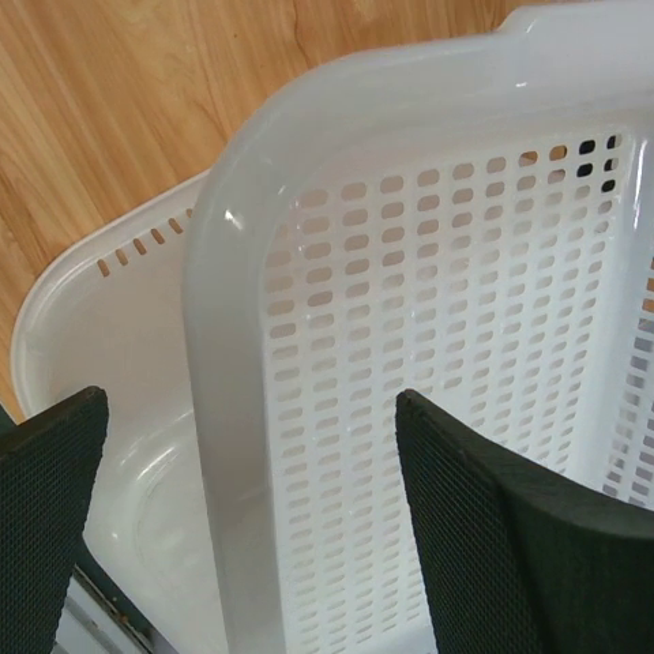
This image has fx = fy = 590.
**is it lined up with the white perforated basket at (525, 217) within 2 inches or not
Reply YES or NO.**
NO

